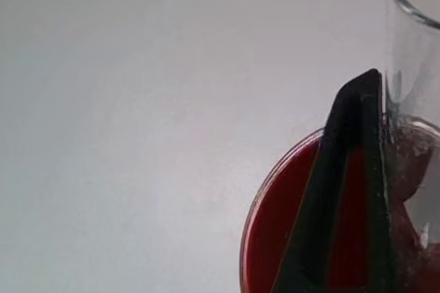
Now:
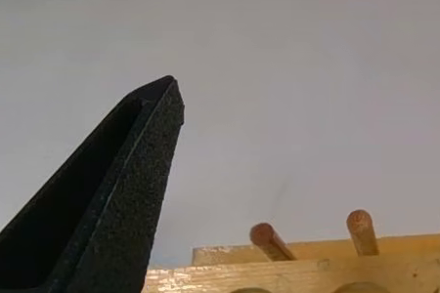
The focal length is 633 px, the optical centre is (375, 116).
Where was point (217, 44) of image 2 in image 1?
out of view
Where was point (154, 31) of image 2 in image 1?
out of view
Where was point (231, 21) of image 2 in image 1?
out of view
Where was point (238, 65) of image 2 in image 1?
out of view
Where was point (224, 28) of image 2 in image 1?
out of view
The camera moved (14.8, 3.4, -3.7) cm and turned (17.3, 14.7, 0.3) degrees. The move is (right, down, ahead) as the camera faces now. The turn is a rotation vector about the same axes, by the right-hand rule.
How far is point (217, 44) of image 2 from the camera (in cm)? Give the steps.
In image 1: out of view, so can't triangulate
Estimated depth ~ 33.1 cm
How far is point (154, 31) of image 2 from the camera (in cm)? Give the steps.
In image 1: out of view, so can't triangulate
Estimated depth ~ 33.8 cm
